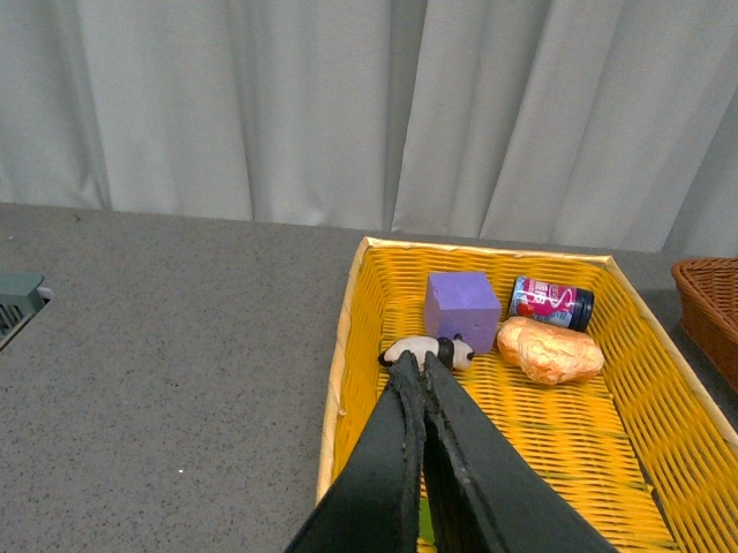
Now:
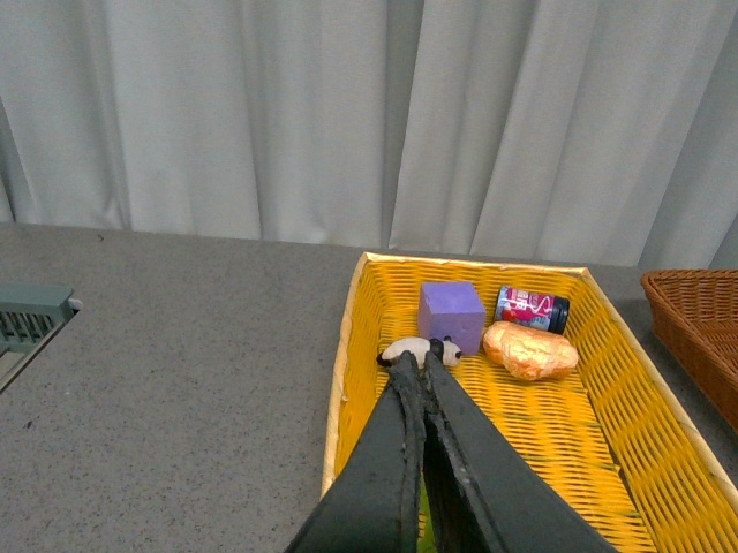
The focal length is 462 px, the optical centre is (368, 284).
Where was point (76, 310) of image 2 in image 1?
[47, 300]
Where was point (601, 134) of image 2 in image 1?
[630, 105]
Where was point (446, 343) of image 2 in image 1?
[457, 343]
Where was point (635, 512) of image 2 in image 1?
[673, 542]
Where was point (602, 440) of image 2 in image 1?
[631, 455]
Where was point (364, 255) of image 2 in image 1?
[365, 240]
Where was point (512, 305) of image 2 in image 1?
[529, 298]
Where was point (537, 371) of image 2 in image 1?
[559, 375]
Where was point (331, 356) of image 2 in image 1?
[328, 354]
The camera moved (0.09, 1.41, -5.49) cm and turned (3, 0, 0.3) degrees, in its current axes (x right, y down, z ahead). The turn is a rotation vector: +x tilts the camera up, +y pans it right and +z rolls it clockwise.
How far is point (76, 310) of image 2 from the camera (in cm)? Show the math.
In image 1: (47, 300)
Lens distortion: small
Without the rotation = (47, 300) rotated by (-3, 0, -0.3) degrees = (46, 326)
Parallax in x = 46 - 76 = -30 px
Pixels from centre = 46 - 368 = -322 px
Depth = (focal length * move right - pixels from centre * move ahead) / parallax = (462 * 0.09 - (-322) * (-5.49)) / (-30) = (41.58 - 1767.78) / (-30) = -1726.2 / (-30) = 57.5 cm
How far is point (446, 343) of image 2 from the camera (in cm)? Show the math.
In image 1: (457, 343)
Lens distortion: small
Without the rotation = (457, 343) rotated by (-3, 0, -0.3) degrees = (458, 367)
Parallax in y = 367 - 343 = 24 px
Pixels from centre = 367 - 284 = 83 px
Depth = (focal length * move down - pixels from centre * move ahead) / parallax = (462 * 1.41 - 83 * (-5.49)) / 24 = (651.42 - (-455.67)) / 24 = 1107.09 / 24 = 46.1 cm
